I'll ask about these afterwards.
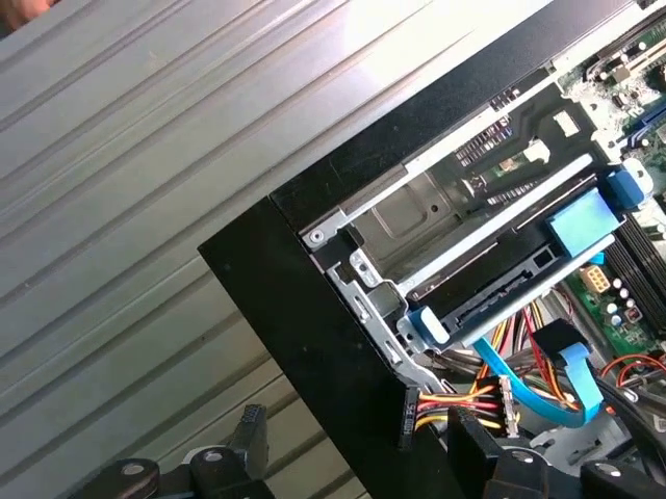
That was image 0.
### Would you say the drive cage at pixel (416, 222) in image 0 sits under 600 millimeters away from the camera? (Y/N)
Y.

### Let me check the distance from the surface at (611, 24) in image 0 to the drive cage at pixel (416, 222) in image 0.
184 millimeters.

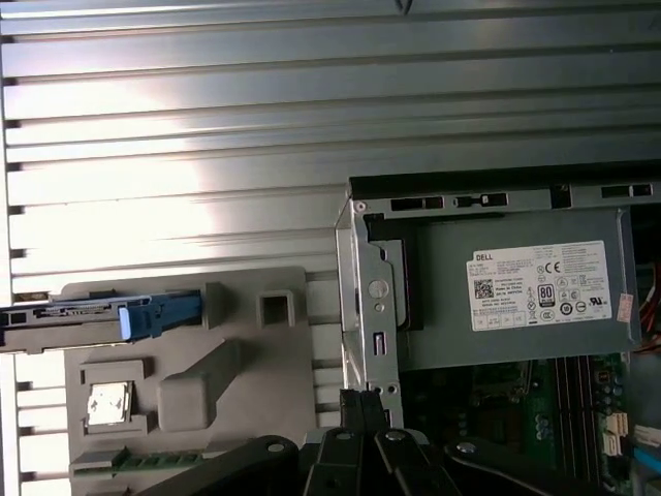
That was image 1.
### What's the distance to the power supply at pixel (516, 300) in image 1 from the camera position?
218 millimeters.

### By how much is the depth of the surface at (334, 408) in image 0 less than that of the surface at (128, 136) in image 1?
213 millimeters.

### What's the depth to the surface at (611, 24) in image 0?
170 millimeters.

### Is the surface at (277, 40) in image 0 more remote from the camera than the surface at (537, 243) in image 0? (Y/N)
Y.

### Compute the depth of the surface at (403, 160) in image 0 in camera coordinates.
164 millimeters.

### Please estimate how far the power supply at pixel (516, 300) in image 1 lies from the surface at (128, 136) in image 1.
352 millimeters.

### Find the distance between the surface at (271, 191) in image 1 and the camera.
375 millimeters.

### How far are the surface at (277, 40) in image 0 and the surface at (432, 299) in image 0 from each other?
267 millimeters.

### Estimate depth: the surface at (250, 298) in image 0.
160 millimeters.

